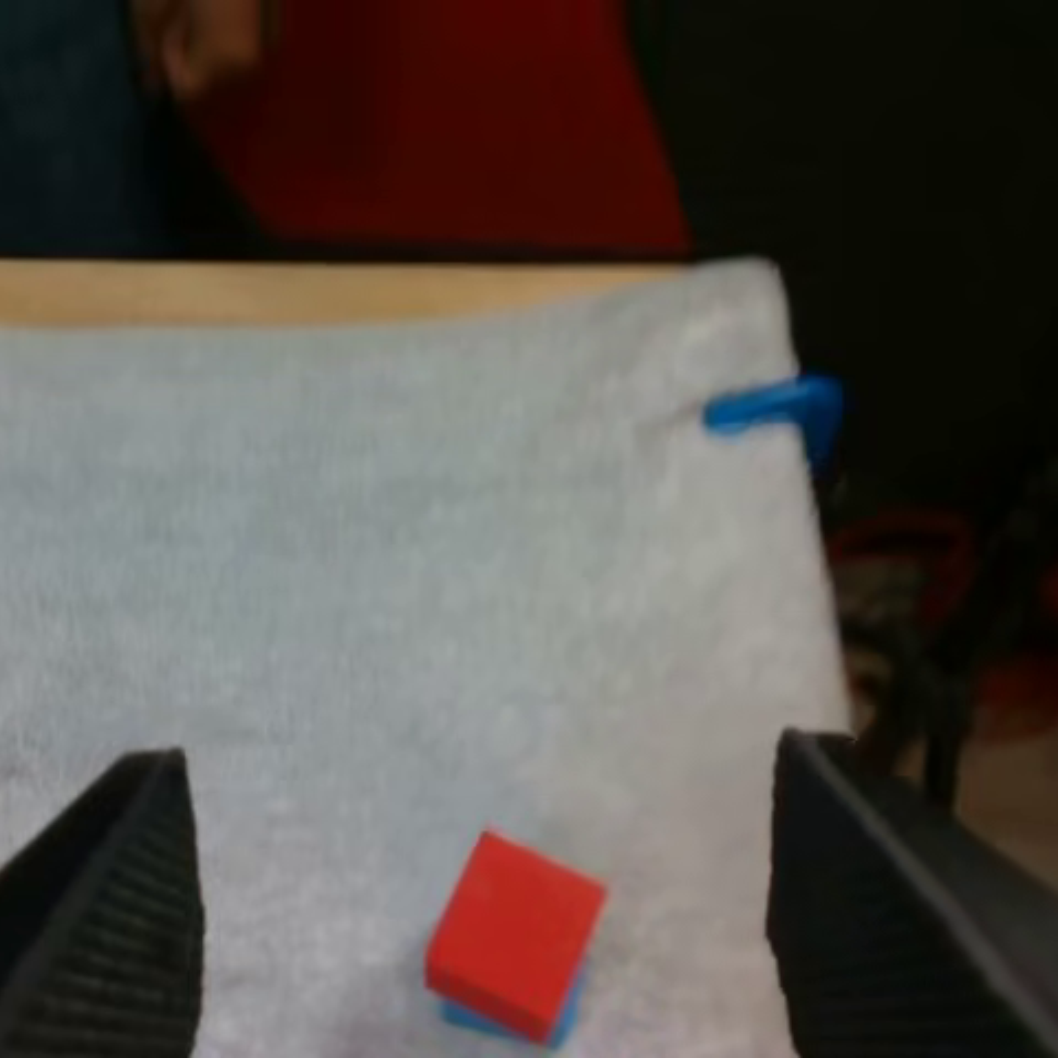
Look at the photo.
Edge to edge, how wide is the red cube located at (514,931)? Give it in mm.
39
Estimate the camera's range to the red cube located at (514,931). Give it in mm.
371
